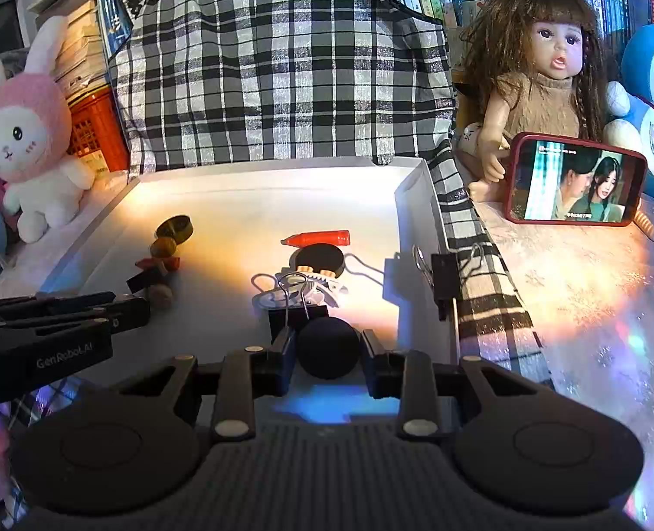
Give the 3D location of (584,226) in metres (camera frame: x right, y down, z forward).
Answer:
(0.241, -0.035, 0.230)

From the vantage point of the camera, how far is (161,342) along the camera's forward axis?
18.8 centimetres

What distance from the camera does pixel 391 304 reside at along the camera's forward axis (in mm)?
193

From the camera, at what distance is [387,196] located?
272 millimetres

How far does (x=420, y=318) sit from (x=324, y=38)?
0.932ft

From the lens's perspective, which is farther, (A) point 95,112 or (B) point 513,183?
(A) point 95,112

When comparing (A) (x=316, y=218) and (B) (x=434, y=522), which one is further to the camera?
(A) (x=316, y=218)

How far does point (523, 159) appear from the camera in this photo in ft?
0.69

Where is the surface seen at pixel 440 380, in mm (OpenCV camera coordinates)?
(32, 32, 82)

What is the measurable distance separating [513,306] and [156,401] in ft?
0.62

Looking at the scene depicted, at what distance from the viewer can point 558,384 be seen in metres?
0.14

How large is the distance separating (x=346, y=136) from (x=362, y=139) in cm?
1.7

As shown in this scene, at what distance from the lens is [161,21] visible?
0.26 m

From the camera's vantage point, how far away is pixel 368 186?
0.27 meters

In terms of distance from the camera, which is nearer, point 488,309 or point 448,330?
point 448,330

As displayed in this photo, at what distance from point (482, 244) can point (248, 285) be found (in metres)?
0.17

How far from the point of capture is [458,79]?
0.962ft

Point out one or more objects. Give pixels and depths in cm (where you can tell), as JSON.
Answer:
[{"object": "black disc", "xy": [320, 259], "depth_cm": 21.7}, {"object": "doll", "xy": [548, 69], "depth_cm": 20.2}, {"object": "binder clip", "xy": [299, 316]}, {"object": "red cone", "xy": [318, 239], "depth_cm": 23.6}, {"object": "phone", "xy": [576, 179], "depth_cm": 21.0}, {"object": "checked cloth", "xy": [288, 77], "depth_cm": 29.4}]
